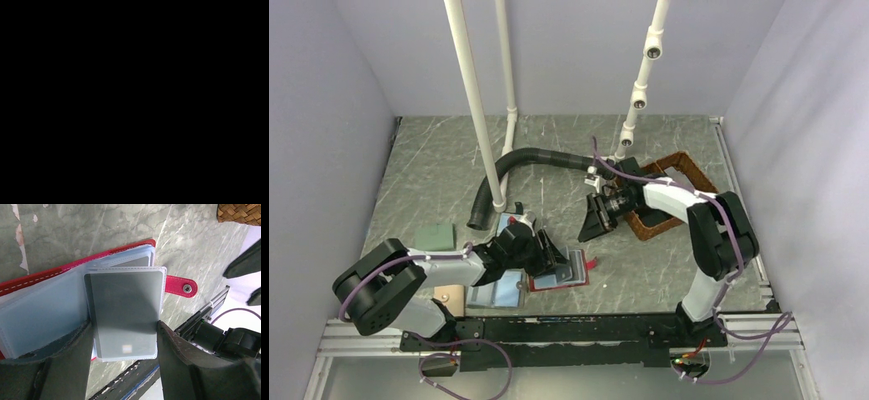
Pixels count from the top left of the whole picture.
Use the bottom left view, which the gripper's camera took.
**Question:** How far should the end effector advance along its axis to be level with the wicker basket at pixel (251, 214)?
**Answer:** 6.6 in.

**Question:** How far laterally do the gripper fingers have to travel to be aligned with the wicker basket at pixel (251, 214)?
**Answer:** Right by 6.6 in.

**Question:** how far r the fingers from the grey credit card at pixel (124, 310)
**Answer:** 0.7 in.

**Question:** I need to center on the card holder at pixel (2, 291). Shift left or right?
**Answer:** Left.

